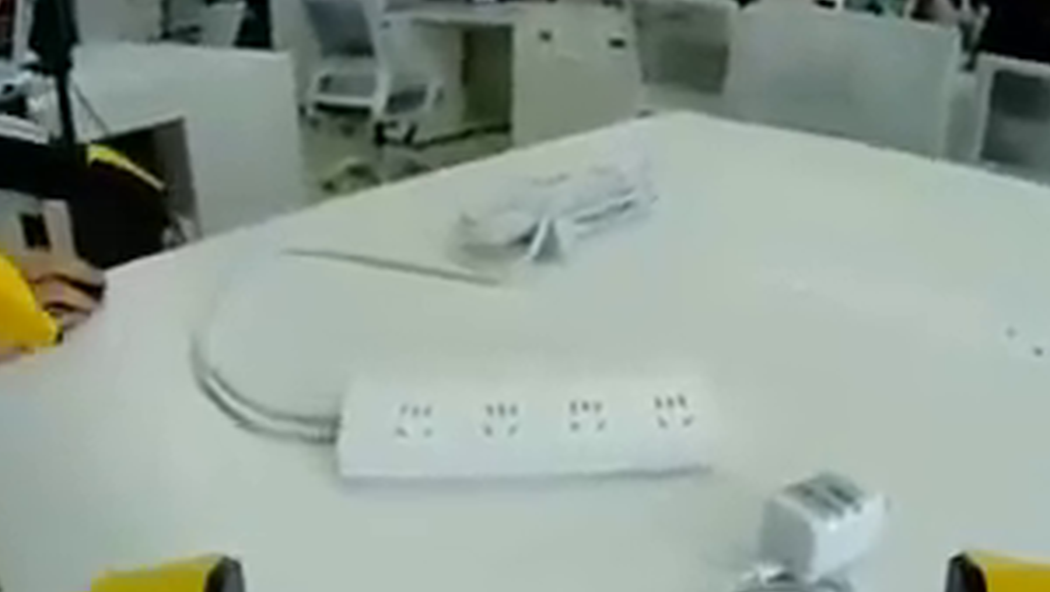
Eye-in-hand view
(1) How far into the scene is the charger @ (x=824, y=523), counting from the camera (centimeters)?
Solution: 28 centimeters
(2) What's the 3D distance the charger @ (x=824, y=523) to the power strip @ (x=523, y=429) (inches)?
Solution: 6 inches
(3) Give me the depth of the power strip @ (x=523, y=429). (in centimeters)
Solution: 37 centimeters
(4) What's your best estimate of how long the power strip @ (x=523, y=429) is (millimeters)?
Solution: 195 millimeters
